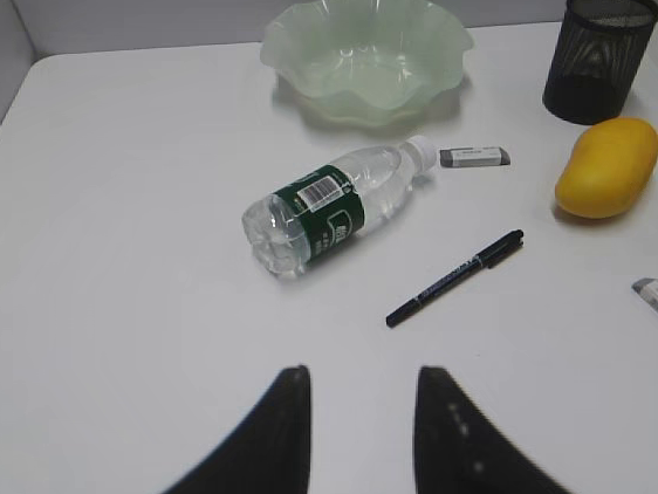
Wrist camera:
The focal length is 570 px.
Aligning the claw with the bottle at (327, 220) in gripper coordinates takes 21 millimetres left and 53 millimetres down.
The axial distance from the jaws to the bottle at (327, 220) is 302 millimetres.
